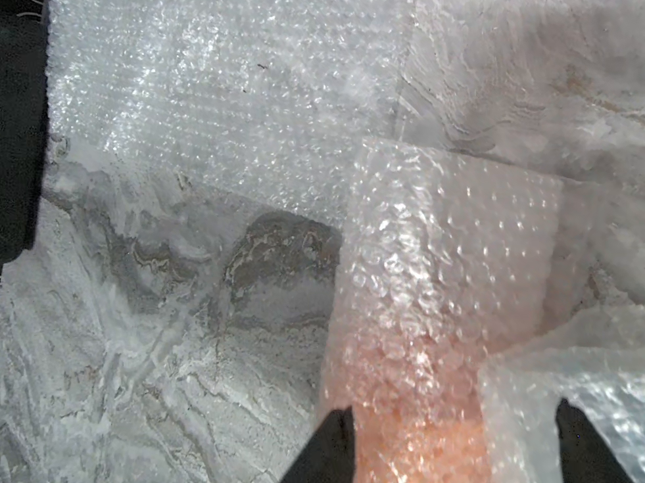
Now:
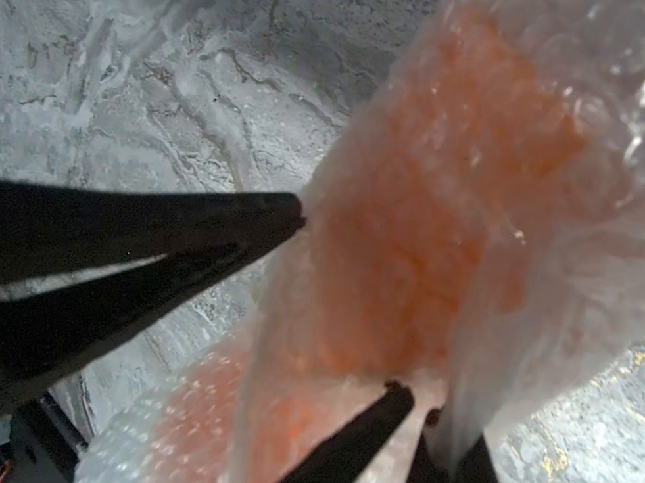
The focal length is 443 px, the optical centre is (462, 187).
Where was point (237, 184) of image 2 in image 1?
[208, 470]
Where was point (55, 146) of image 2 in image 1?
[86, 449]
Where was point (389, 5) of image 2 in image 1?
[281, 343]
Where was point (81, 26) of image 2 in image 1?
[99, 358]
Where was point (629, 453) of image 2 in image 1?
out of view
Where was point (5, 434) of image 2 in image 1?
out of view
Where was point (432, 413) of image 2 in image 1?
moved
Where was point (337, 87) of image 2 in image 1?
[259, 396]
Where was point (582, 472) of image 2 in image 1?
out of view
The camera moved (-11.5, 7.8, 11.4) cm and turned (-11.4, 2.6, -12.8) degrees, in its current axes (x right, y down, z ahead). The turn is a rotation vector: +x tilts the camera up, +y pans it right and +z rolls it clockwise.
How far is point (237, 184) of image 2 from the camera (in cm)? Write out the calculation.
Match in image 1: (208, 470)
Lens distortion: small, but non-square pixels can throw off triangulation
Depth by eye ≈ 22.0 cm
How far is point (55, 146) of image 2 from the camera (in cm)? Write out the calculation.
Match in image 1: (86, 449)
Lens distortion: small, but non-square pixels can throw off triangulation
Depth by eye ≈ 27.9 cm
